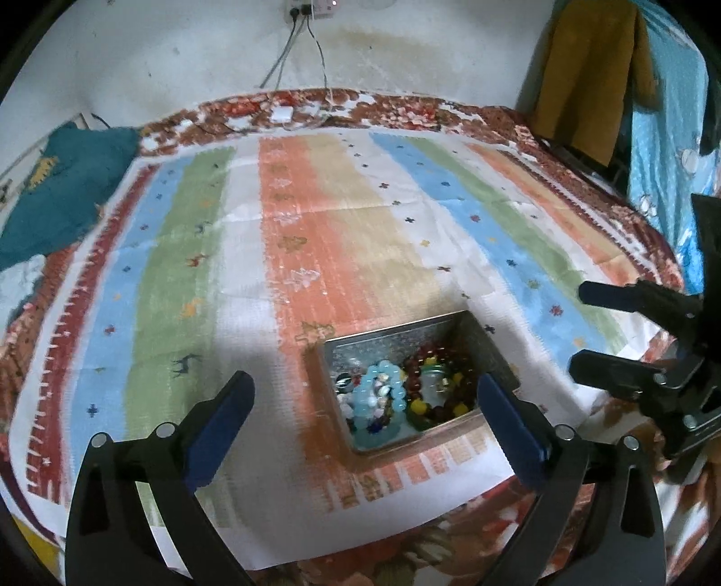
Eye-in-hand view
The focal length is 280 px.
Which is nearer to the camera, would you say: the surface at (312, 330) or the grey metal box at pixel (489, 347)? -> grey metal box at pixel (489, 347)
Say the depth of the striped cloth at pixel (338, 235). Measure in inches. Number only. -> 15.7
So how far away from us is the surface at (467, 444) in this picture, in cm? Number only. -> 21.7
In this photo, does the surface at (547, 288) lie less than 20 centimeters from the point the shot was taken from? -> No.
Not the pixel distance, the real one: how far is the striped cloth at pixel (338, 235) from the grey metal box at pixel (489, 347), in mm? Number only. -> 267
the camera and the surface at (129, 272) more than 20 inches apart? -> No.
